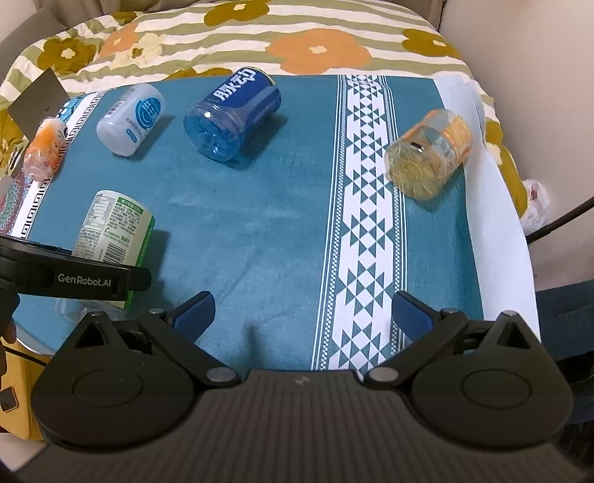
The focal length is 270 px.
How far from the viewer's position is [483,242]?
179 mm

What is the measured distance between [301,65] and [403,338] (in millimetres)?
670

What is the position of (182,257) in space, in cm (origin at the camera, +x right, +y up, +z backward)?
(-10.2, -2.5, -22.3)

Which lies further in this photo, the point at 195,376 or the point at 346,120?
the point at 346,120

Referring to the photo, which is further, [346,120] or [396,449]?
[346,120]

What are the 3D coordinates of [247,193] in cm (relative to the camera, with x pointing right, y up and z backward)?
(-4.9, 3.2, -24.9)

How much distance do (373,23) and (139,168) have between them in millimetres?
907

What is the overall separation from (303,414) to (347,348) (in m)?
0.159

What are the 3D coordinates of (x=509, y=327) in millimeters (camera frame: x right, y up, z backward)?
(70, -33, -69)

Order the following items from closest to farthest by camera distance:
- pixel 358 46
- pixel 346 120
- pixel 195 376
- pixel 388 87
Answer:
1. pixel 195 376
2. pixel 346 120
3. pixel 388 87
4. pixel 358 46

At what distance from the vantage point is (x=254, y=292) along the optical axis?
21.0 cm

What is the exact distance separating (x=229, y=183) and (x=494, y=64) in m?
0.951

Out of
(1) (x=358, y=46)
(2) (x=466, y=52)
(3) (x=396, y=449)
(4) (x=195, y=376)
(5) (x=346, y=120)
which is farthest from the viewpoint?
(2) (x=466, y=52)

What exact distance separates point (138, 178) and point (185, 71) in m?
0.576

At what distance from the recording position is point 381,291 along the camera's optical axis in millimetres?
209

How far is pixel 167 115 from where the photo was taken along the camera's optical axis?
0.303 metres

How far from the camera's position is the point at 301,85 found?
1.039ft

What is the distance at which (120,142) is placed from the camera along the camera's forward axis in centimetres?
24.6

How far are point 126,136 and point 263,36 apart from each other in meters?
0.672

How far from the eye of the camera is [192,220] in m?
0.238

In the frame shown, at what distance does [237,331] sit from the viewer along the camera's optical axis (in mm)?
197

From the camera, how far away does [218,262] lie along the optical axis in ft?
0.727
